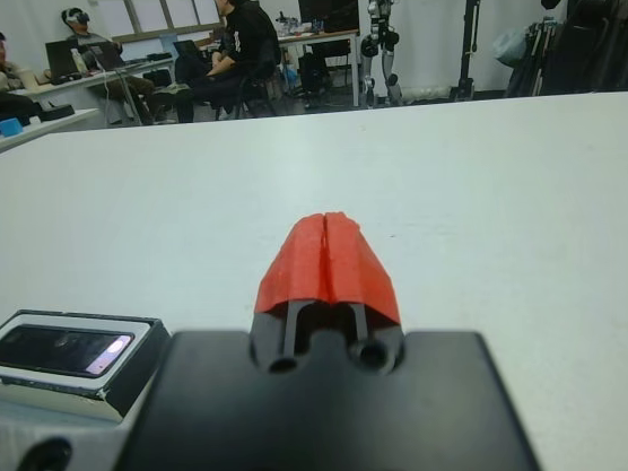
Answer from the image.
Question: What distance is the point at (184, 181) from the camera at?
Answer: It's about 0.43 m away.

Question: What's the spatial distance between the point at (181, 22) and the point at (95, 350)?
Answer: The distance is about 3.92 m.

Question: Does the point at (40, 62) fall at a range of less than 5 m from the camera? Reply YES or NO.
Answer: YES

